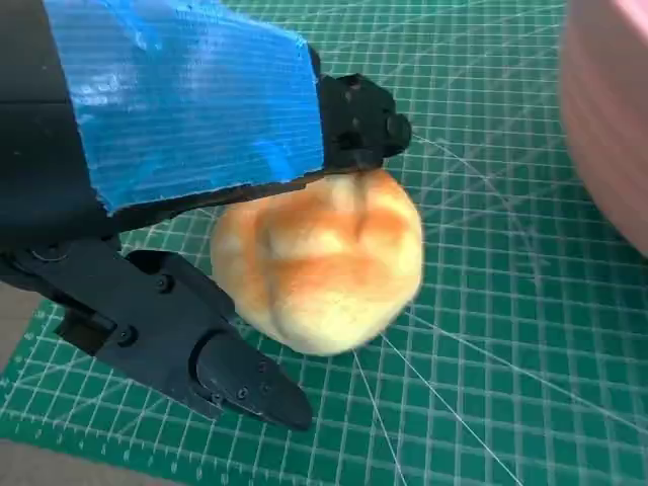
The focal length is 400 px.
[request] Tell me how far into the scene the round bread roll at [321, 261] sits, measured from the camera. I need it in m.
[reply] 0.117m
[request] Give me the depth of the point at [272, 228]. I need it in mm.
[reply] 123mm
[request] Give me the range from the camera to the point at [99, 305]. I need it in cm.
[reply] 7.0cm
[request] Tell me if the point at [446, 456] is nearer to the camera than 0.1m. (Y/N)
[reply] N
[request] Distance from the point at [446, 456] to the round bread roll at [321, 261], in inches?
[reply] 3.1in
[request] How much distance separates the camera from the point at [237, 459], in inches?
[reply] 5.4in
